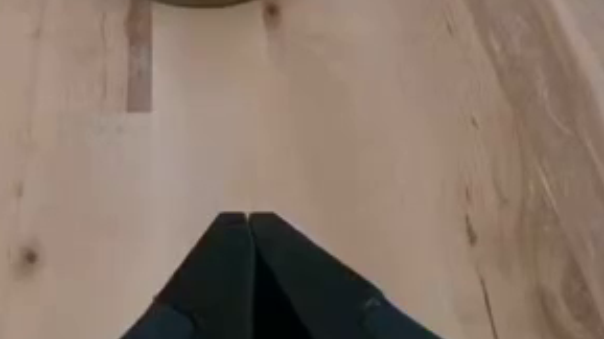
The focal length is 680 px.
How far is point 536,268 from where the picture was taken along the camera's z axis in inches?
8.88

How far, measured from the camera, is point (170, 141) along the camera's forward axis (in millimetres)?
237

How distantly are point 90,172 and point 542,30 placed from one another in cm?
19.2

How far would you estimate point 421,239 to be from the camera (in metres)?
0.23

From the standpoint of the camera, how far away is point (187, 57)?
0.26 metres

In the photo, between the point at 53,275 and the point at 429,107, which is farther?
the point at 429,107

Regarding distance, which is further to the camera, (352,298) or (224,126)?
(224,126)

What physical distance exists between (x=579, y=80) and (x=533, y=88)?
19mm

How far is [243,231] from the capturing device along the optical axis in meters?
0.10

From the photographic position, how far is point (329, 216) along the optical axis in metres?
0.23

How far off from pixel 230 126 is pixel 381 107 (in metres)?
0.06

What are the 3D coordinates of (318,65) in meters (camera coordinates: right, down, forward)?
(0.006, -0.041, 0.267)

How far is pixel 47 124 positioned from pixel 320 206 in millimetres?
102

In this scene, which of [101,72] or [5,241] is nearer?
[5,241]

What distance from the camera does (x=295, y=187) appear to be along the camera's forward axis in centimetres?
23.2

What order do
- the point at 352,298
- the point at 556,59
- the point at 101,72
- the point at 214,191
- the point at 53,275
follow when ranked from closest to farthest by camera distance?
the point at 352,298 → the point at 53,275 → the point at 214,191 → the point at 101,72 → the point at 556,59

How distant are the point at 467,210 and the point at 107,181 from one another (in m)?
0.12

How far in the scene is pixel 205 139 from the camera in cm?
23.9

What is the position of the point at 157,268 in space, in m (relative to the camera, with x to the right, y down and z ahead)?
(-0.045, 0.031, 0.207)

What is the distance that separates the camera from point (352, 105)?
0.26m

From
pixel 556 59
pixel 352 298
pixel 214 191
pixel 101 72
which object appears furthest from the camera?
pixel 556 59

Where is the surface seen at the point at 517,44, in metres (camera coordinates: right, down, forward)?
(0.085, -0.051, 0.286)

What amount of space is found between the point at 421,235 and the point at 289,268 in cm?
14.7
